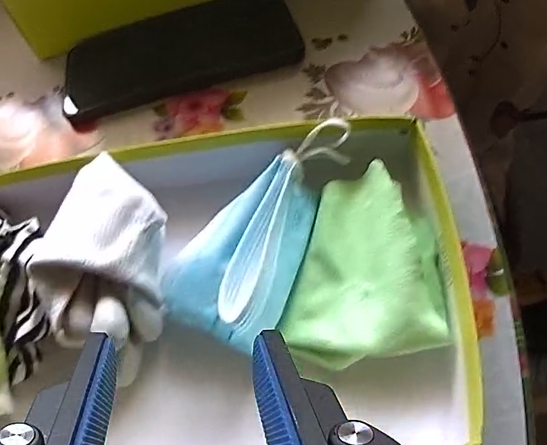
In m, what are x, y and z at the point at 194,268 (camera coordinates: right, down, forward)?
(-0.034, 0.020, 0.200)

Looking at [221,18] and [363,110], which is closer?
[363,110]

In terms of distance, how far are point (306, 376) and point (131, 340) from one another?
79mm

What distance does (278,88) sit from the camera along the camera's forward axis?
280 mm

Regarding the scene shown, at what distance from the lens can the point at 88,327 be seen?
172 millimetres

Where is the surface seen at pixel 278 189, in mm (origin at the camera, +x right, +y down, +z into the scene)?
(2, -15, 209)

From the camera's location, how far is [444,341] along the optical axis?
187 millimetres

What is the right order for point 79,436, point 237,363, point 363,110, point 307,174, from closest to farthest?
point 79,436 < point 237,363 < point 307,174 < point 363,110

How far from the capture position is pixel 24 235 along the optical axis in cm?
19.4

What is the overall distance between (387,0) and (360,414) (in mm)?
274

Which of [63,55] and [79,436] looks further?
[63,55]

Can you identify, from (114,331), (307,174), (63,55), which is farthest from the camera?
(63,55)

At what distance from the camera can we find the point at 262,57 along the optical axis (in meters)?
0.280

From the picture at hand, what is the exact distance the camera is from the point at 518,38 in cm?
32.4

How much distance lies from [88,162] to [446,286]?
0.607 feet

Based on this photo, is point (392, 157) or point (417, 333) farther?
point (392, 157)

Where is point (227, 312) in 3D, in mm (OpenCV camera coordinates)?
(-17, 35, 179)

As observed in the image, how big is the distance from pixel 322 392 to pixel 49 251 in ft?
0.428

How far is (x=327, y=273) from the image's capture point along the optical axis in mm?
212

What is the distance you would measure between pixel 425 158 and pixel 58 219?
0.170 m

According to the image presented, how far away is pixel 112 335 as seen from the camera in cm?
17.0

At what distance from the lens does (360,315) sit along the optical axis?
7.69 inches

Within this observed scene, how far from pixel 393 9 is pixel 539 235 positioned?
0.289m
